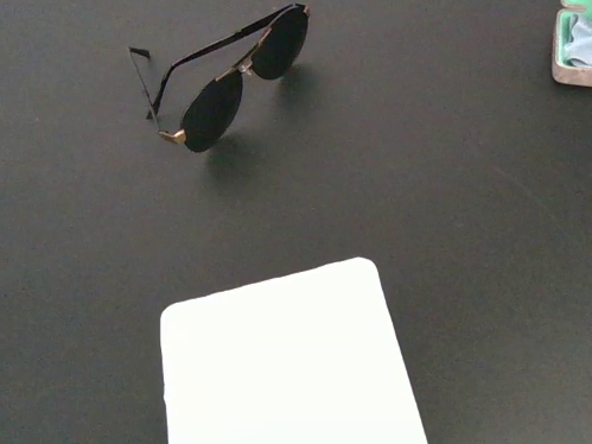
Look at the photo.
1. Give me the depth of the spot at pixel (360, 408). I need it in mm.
273
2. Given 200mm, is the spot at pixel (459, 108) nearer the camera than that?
No.
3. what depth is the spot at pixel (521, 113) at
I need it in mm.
356
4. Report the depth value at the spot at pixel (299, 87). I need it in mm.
410
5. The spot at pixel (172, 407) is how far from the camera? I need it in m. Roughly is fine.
0.30
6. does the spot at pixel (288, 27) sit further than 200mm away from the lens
Yes.
